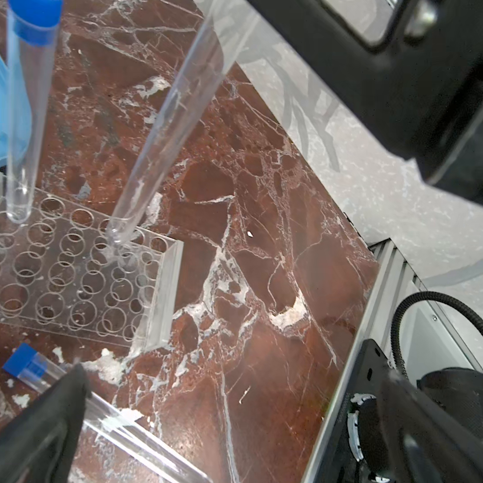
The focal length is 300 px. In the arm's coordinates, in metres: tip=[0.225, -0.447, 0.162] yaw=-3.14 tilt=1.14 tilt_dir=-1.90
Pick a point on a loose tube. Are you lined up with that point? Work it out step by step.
Loose tube: pixel (124, 430)
Going straight down, the gripper lands at: (98, 408)
Offset right in the image ≈ 0.020 m
Offset up in the image ≈ -0.011 m
Image right, in the arm's axes = (cos(yaw), sin(yaw)) = (cos(-3.14), sin(-3.14)) = (-1.000, -0.002)
Image up, in the arm's axes = (-sin(yaw), cos(yaw)) = (0.002, -1.000)
Move = offset right · image right + offset up · image up = 0.020 · (-1.000, -0.002) + (-0.011) · (0.002, -1.000) = (-0.020, 0.011) m
New position = tip + move = (0.225, -0.447) + (-0.020, 0.011) = (0.205, -0.436) m
Distance to move = √((-0.020)² + 0.011²) = 0.023 m
Lined up (within 0.02 m)? 0.023 ≥ 0.02, so no
